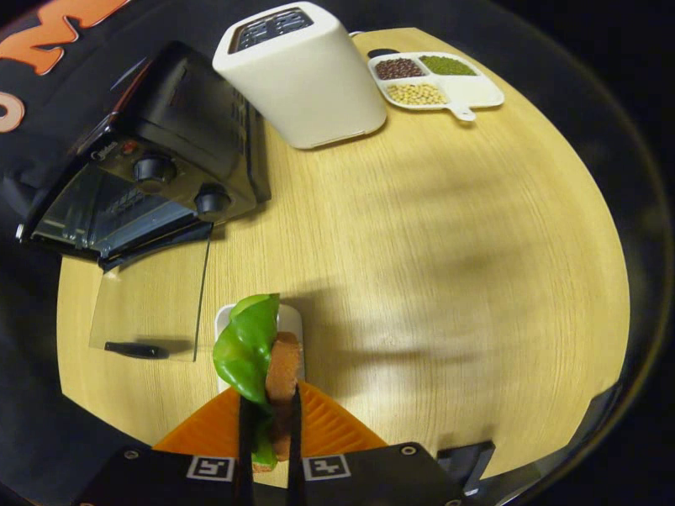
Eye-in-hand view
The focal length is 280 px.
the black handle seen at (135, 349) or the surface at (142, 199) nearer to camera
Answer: The black handle seen at (135, 349) is nearer.
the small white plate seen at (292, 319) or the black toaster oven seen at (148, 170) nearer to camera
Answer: The black toaster oven is nearer.
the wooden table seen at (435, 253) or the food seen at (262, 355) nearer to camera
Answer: The food is nearer.
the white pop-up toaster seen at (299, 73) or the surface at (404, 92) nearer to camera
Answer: The white pop-up toaster seen at (299, 73) is nearer.
